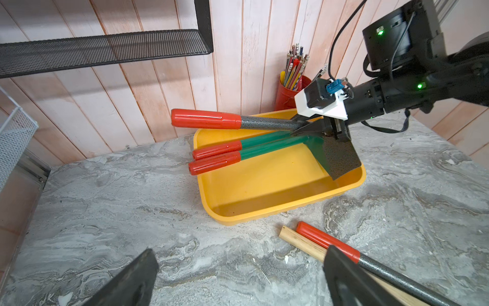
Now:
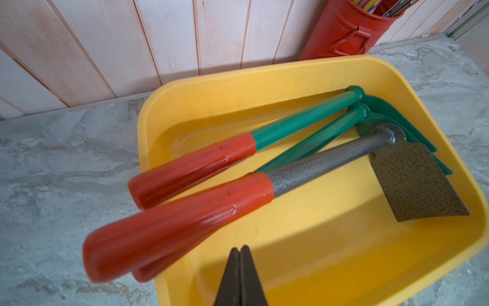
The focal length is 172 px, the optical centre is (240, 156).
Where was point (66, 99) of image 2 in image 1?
[156, 138]
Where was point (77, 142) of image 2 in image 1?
[161, 154]
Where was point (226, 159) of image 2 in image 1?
[227, 147]
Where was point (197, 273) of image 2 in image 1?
[214, 206]
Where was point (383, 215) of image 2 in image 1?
[322, 186]
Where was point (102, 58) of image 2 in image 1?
hidden
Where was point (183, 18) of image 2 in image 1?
[212, 100]
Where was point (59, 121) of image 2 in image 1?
[154, 146]
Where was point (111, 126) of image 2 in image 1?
[176, 147]
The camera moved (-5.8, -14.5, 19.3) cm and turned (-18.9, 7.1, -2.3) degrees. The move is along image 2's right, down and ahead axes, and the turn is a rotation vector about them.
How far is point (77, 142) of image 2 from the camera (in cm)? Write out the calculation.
Same point in image 1: (161, 154)
Lens distortion: small
Corrected for the turn = (161, 154) rotated by (18.9, -7.1, 2.3) degrees = (128, 88)
Parallax in y = 88 - 142 = -54 px
Pixels from centre = 88 - 156 = -68 px
Depth = (focal length · move down - pixels from centre · move ahead) / parallax = (172 · (-14.5) - (-68) · 19.3) / (-54) = (-2494 - (-1312.4)) / (-54) = -1181.6 / (-54) = 21.9 cm
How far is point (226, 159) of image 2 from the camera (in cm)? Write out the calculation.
Same point in image 1: (227, 147)
Lens distortion: small
Corrected for the turn = (227, 147) rotated by (18.9, -7.1, 2.3) degrees = (205, 85)
Parallax in y = 85 - 159 = -74 px
Pixels from centre = 85 - 156 = -71 px
Depth = (focal length · move down - pixels from centre · move ahead) / parallax = (172 · (-14.5) - (-71) · 19.3) / (-74) = (-2494 - (-1370.3)) / (-74) = -1123.7 / (-74) = 15.2 cm
